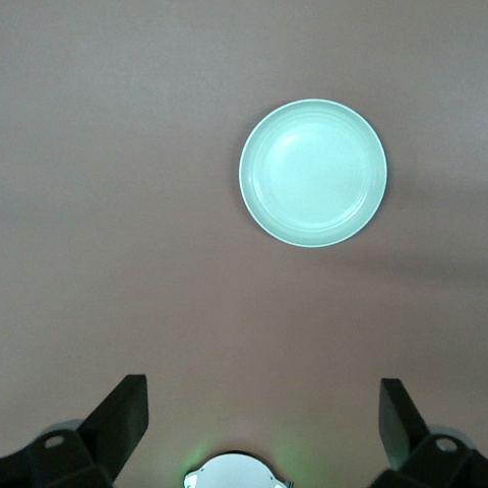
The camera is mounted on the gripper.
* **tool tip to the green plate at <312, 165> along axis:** 399 millimetres
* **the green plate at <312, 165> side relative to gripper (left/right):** Right
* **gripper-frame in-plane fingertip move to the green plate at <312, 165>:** Right by 41 millimetres, up by 144 millimetres
